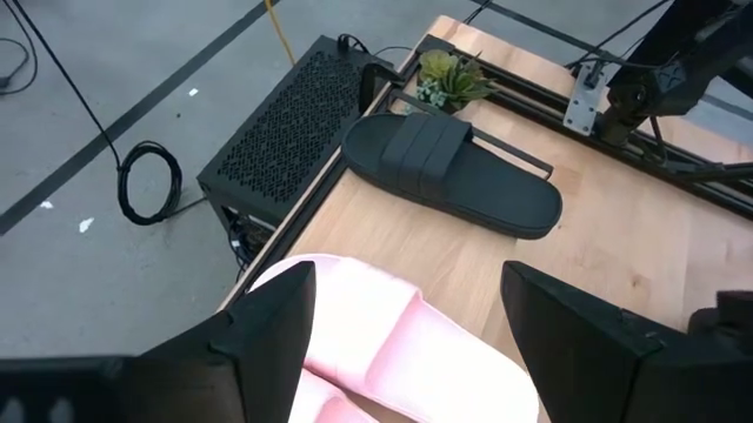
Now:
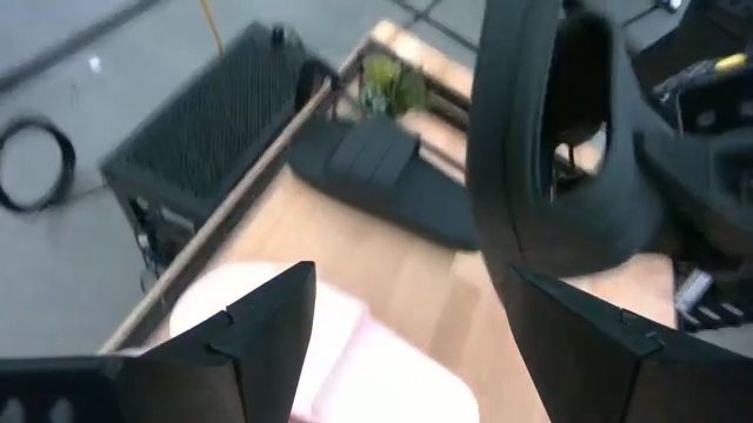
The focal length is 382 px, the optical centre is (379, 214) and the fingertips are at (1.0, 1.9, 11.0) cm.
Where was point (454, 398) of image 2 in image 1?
[509, 384]
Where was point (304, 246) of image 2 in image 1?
[361, 239]
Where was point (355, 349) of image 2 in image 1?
[406, 332]
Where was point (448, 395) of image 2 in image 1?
[503, 380]
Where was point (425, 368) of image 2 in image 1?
[478, 352]
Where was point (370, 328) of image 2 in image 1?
[420, 312]
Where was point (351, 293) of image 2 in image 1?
[405, 279]
